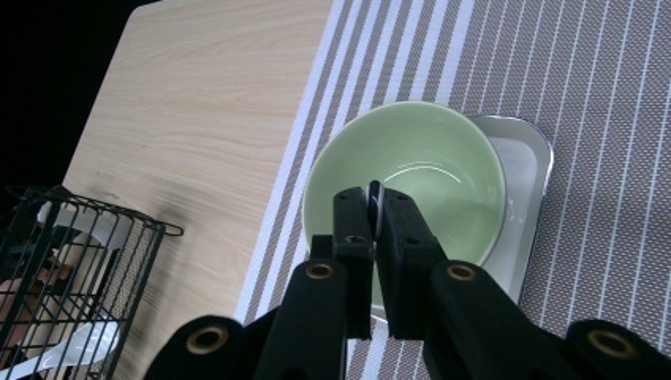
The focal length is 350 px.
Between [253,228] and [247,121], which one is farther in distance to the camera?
[247,121]

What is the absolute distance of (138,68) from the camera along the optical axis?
0.573 meters

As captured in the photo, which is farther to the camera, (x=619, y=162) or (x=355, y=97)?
(x=355, y=97)

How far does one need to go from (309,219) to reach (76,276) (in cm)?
45.5

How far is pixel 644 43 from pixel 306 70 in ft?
0.886

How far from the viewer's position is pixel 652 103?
203 mm

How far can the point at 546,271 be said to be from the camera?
8.15 inches

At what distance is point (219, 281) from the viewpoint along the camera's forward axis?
0.347 meters

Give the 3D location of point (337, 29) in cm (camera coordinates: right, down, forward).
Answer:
(0.3, -16.5, 35.4)

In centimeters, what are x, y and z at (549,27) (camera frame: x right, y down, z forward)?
(15.4, -11.6, 24.5)

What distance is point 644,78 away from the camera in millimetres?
208

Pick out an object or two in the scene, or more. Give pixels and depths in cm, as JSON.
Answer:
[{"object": "green bowl", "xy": [428, 159], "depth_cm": 24.0}]

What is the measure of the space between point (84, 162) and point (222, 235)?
1.291 ft

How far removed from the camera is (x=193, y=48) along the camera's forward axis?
494 millimetres

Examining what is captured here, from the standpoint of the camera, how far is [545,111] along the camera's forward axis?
0.761 feet

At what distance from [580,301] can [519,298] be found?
0.031 m

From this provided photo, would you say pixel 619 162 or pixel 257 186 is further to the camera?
pixel 257 186

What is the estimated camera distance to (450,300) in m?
0.062
